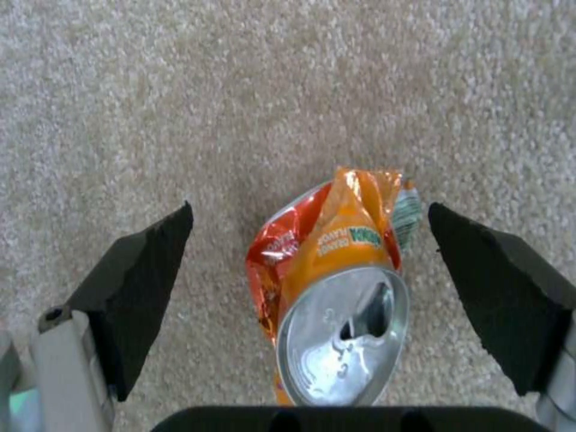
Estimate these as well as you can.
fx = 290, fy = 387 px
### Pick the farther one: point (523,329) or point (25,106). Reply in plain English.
Of point (523,329) and point (25,106), the one sitting further away is point (25,106).

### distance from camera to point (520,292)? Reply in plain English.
The range from the camera to point (520,292) is 79 mm.

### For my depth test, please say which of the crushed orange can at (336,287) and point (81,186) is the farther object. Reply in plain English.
Between the crushed orange can at (336,287) and point (81,186), the more distant from the lens is point (81,186).

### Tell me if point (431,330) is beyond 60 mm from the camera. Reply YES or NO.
YES

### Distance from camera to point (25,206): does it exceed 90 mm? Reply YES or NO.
YES

